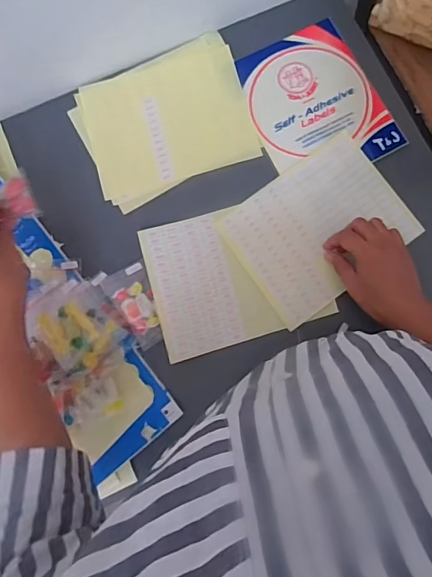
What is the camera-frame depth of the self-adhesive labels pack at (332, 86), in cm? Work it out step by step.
Edges: (309, 25), (373, 162)
Real size across the view: about 19.7 cm
Size in the image = sqrt((373 - 309)^2 + (162 - 25)^2) = 151 px
Focal length: about 430 px
Depth = focal length * real size / size in the image = 430 * 19.7 / 151 = 56.1 cm
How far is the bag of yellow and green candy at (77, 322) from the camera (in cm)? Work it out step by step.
Edges: (43, 286), (96, 367)
Real size across the view: about 11.0 cm
Size in the image = sqrt((96 - 43)^2 + (367 - 286)^2) = 97 px
Depth = focal length * real size / size in the image = 430 * 11.0 / 97 = 48.8 cm
